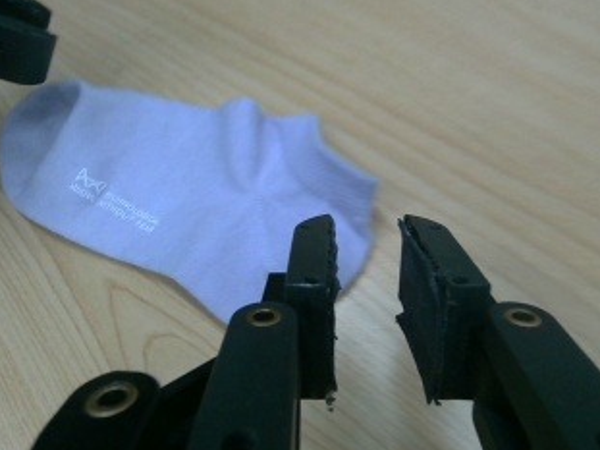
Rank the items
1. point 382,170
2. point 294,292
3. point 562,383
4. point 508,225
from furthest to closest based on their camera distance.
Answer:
point 382,170 → point 508,225 → point 294,292 → point 562,383

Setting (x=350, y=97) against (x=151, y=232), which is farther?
(x=350, y=97)

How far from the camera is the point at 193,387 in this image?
66mm

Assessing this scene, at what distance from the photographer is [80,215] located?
0.17m

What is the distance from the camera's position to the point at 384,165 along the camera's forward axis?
0.17m

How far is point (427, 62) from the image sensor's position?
0.640 feet

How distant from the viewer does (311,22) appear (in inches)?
9.01

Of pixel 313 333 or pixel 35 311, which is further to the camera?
pixel 35 311

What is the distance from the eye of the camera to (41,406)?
0.463 ft

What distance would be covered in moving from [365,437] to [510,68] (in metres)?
0.17

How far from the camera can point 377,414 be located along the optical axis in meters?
0.12

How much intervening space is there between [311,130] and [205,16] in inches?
5.15

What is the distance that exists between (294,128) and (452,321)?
0.12m

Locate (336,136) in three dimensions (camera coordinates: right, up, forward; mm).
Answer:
(16, 38, 181)

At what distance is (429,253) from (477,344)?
20 millimetres

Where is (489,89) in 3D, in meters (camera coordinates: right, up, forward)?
(0.084, 0.060, 0.179)

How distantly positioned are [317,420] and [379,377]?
0.072 ft

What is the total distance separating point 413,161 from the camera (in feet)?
0.54

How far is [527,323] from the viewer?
66 millimetres

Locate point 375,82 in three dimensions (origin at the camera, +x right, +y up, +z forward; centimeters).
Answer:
(3.6, 6.7, 19.5)

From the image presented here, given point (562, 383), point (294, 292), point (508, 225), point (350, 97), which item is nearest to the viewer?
point (562, 383)

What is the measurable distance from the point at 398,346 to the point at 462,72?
0.13m

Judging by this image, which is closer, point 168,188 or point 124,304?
point 124,304
